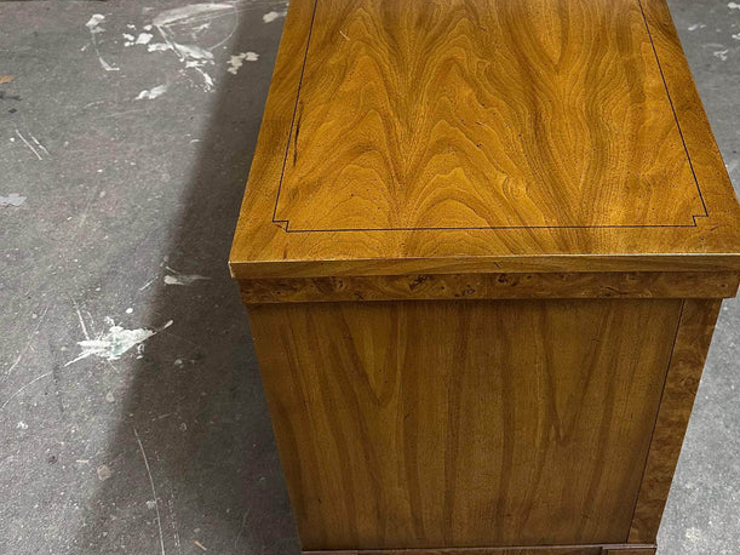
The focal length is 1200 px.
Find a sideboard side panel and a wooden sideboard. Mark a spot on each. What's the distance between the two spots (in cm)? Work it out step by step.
Sideboard side panel: at (465, 416), depth ~ 137.2 cm
Wooden sideboard: at (477, 164), depth ~ 131.9 cm
Difference across the image ~ 28.9 cm
Depth difference = 137.2 - 131.9 = 5.3 cm
Straight-line distance = sqrt(difference across the image**2 + depth difference**2) = sqrt(28.9**2 + 5.3**2) = 29.4 cm
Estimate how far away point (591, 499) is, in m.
1.449
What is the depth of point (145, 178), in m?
2.081
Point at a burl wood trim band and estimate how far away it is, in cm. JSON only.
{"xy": [491, 286], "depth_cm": 125.4}
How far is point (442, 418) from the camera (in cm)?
137.3
